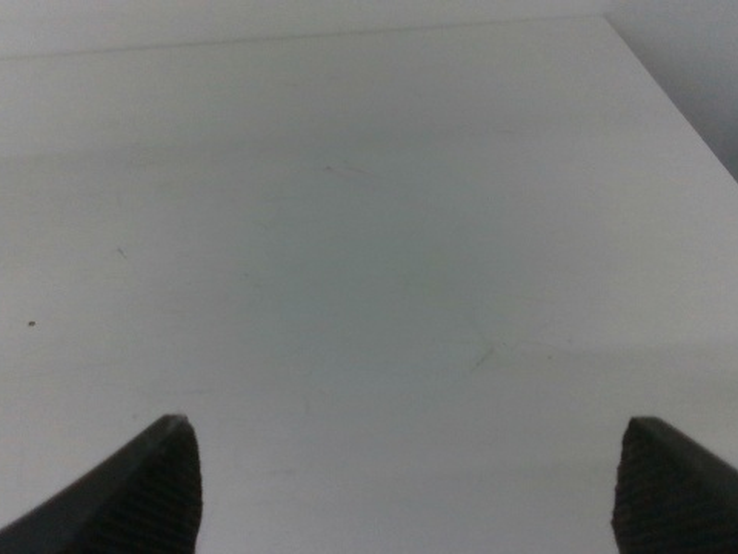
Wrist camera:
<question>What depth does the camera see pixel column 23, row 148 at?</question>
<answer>Roughly 48.1 cm.</answer>
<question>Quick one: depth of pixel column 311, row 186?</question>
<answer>Roughly 42.6 cm.</answer>
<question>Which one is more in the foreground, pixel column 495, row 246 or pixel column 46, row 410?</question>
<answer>Pixel column 46, row 410.</answer>
